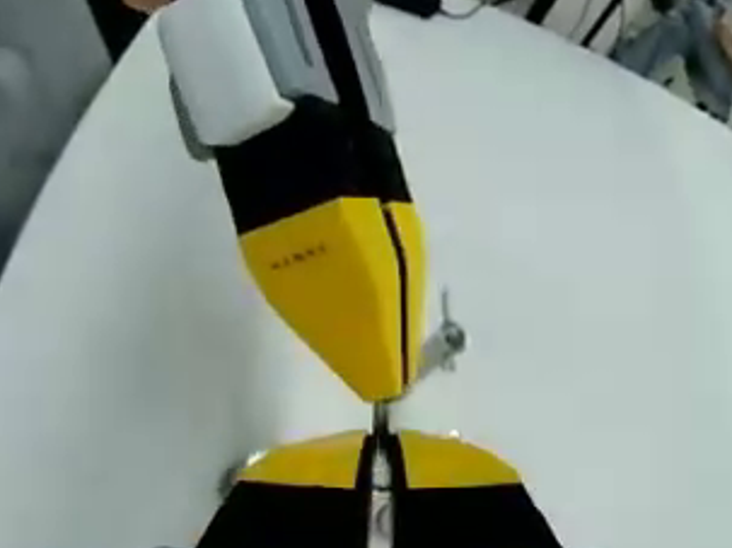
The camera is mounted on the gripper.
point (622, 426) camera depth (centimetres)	28.3
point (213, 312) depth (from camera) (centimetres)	23.8
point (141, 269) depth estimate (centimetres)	23.4
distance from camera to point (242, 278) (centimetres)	25.1
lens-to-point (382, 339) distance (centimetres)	10.7
